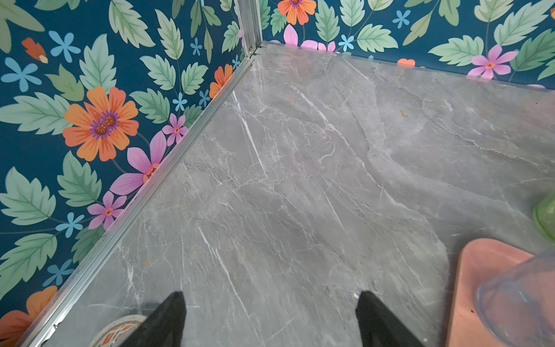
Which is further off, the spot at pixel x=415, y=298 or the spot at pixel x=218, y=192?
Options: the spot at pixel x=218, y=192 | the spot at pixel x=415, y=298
the spot at pixel x=218, y=192
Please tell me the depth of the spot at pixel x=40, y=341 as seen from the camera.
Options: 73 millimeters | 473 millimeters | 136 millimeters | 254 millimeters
254 millimeters
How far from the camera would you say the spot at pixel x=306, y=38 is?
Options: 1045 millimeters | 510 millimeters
510 millimeters
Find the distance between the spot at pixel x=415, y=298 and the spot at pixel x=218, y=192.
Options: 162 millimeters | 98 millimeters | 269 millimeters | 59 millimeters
269 millimeters
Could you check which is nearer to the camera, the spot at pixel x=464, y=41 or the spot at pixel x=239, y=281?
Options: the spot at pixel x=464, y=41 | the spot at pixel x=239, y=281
the spot at pixel x=239, y=281
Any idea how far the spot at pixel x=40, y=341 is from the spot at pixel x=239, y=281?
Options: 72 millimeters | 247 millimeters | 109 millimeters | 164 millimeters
247 millimeters
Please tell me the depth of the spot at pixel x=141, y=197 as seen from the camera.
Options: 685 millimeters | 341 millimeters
341 millimeters
